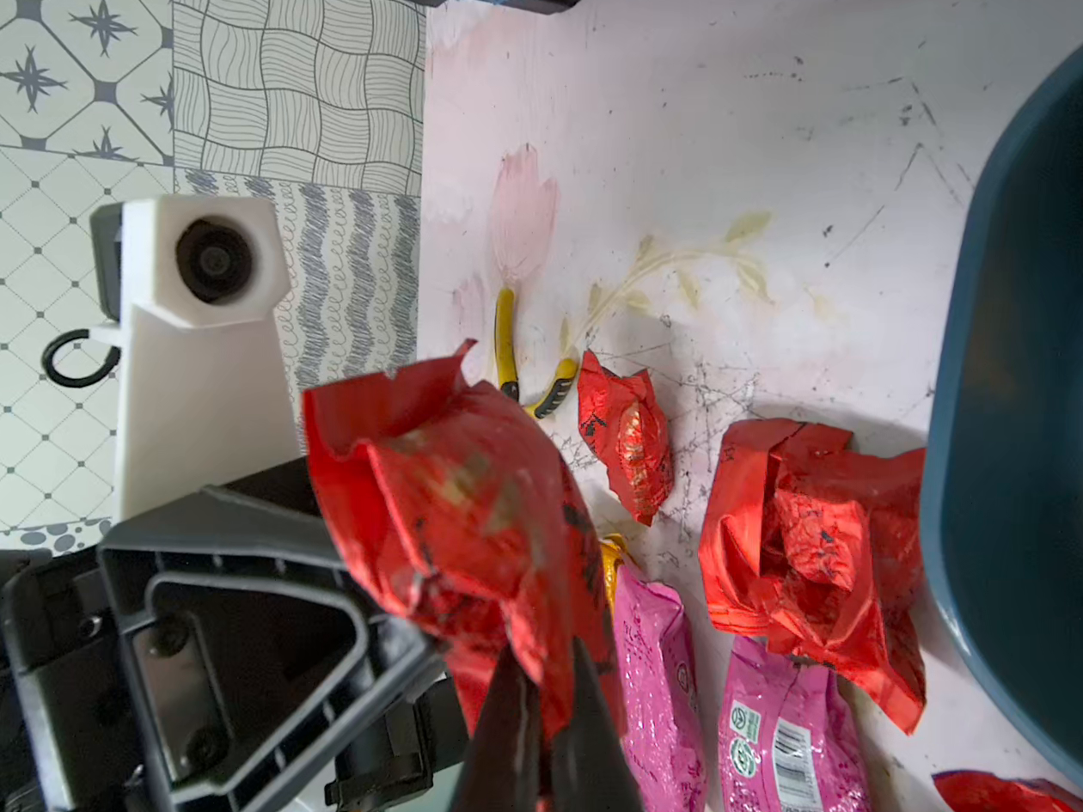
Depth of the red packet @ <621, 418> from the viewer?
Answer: The depth is 12.3 inches.
